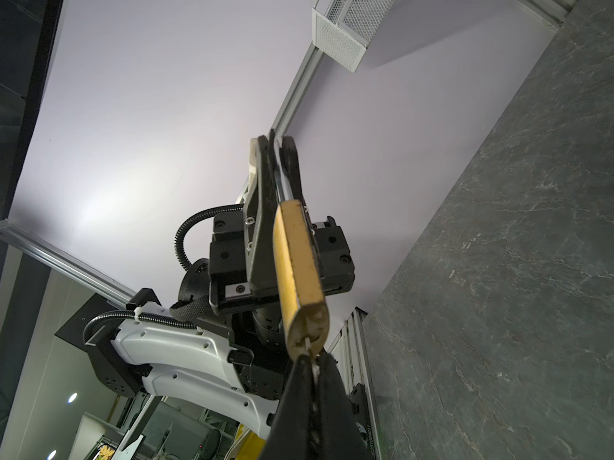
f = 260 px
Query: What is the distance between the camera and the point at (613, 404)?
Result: About 0.177 m from the camera.
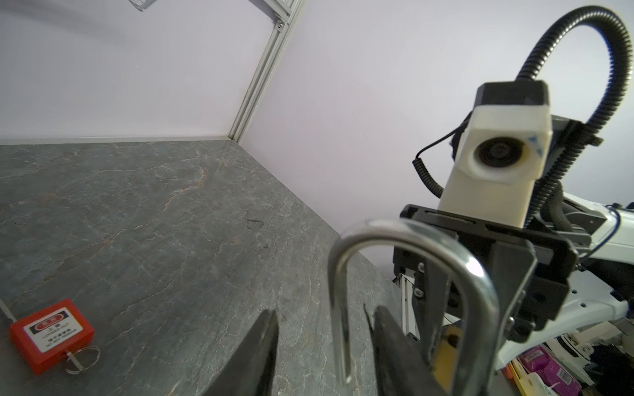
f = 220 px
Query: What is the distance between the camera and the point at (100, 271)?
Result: About 0.275 m from the camera.
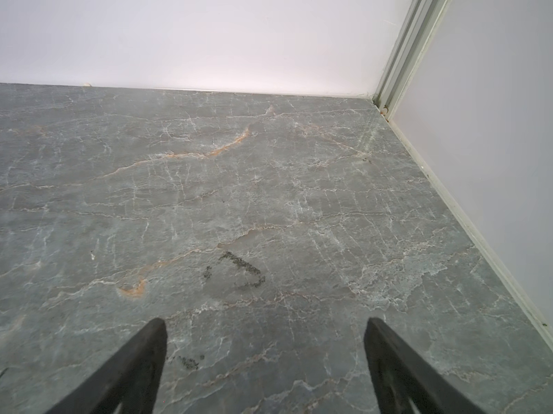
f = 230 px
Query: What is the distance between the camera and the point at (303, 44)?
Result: About 0.370 m from the camera.
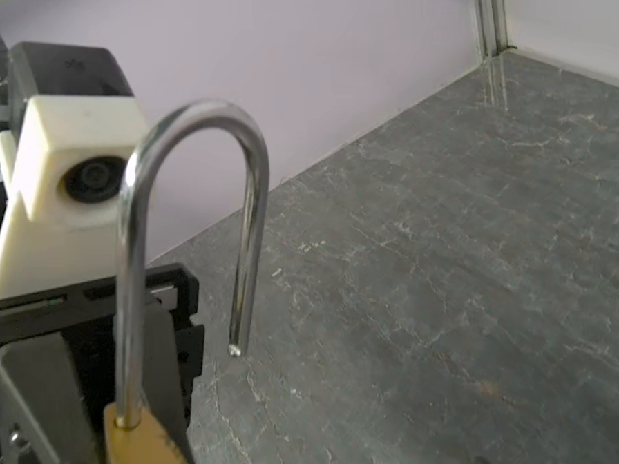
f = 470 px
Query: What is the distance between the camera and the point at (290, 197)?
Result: About 0.685 m from the camera.
